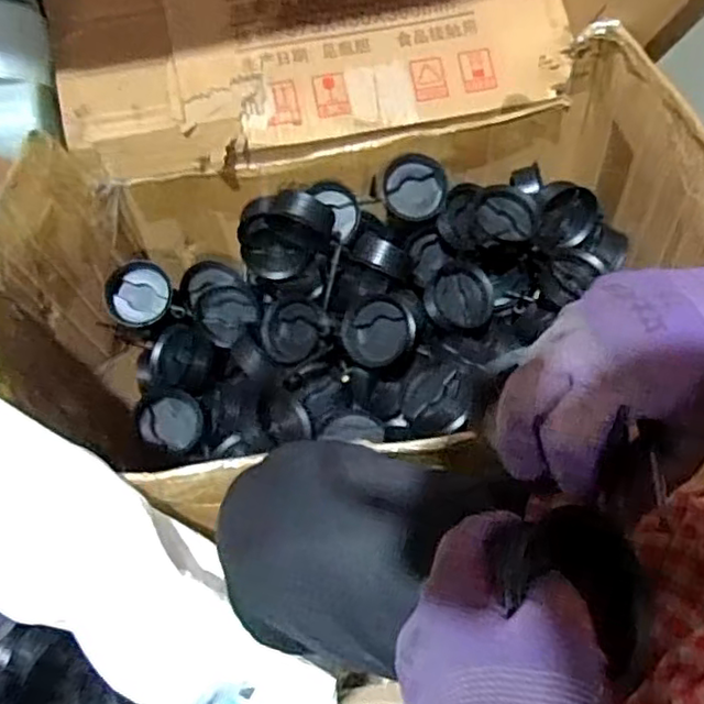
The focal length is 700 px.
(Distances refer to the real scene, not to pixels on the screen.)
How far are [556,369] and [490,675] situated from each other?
118 mm

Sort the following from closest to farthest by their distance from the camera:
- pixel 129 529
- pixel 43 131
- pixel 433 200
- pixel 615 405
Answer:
pixel 615 405 < pixel 129 529 < pixel 43 131 < pixel 433 200

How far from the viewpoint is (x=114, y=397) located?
2.635 ft

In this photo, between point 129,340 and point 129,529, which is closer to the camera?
point 129,529

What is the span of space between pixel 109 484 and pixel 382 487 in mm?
194

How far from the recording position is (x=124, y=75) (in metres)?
0.74

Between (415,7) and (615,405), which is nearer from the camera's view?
(615,405)

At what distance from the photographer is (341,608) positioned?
358mm

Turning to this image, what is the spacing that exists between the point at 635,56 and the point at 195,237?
20.53 inches

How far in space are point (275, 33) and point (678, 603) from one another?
678 mm

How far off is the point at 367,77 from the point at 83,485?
530 mm

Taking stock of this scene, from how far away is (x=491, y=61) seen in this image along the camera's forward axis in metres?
0.77

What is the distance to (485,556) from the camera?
29.3cm

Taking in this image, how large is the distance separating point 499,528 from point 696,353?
0.360 feet

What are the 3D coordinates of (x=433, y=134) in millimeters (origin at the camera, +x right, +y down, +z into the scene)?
(91, -240, 772)

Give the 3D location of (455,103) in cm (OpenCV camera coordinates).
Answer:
(11.4, -27.2, 76.6)

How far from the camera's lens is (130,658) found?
17.80 inches

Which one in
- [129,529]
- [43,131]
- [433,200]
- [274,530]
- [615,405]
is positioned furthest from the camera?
[433,200]

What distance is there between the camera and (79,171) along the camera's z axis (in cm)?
73.1

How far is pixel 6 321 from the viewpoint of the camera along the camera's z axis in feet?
2.10

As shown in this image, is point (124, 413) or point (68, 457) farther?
point (124, 413)

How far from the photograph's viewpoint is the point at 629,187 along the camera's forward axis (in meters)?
0.75

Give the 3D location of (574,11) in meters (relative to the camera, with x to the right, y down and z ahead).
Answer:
(0.243, -0.372, 0.763)
